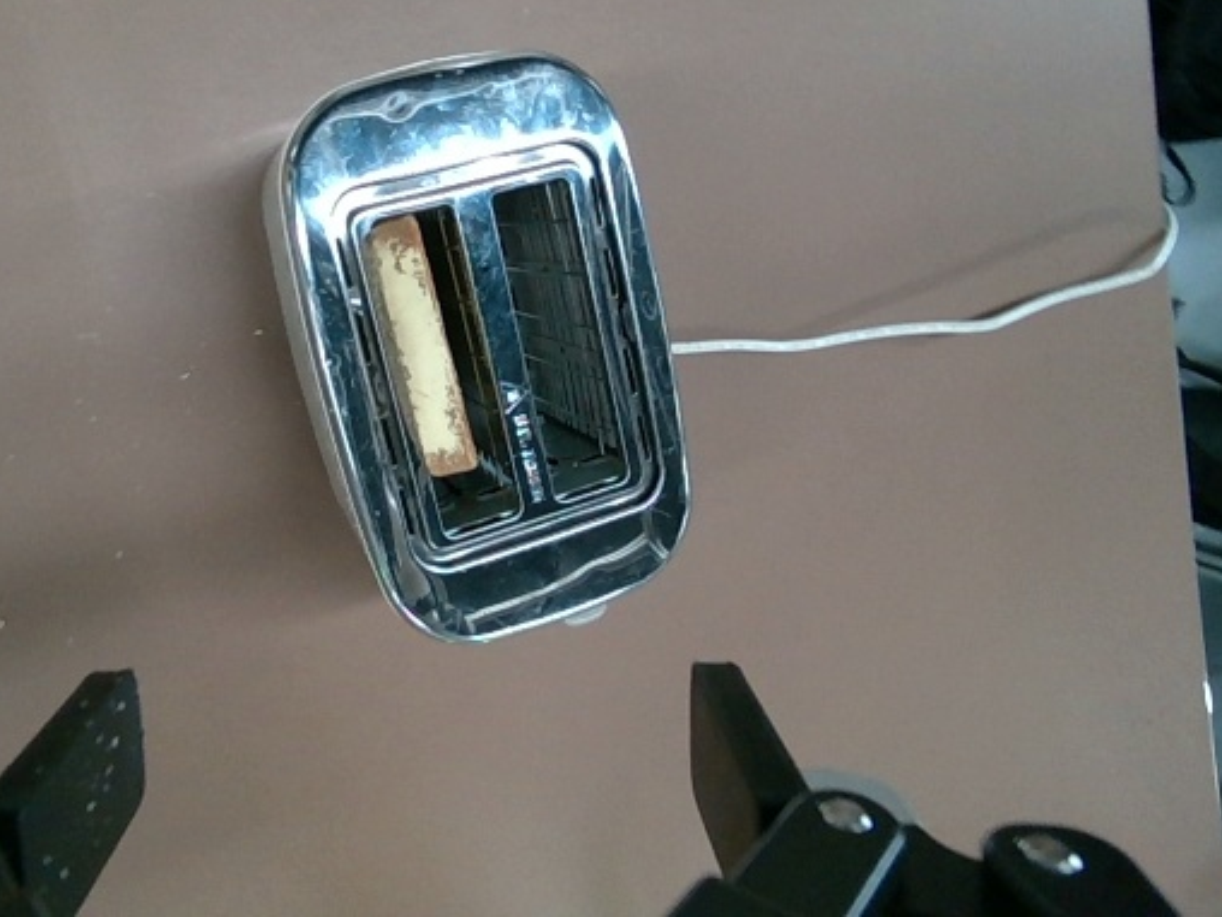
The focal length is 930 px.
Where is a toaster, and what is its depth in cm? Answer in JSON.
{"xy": [487, 222], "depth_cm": 38.7}
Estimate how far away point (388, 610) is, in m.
0.582
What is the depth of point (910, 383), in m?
0.671
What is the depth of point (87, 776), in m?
0.128
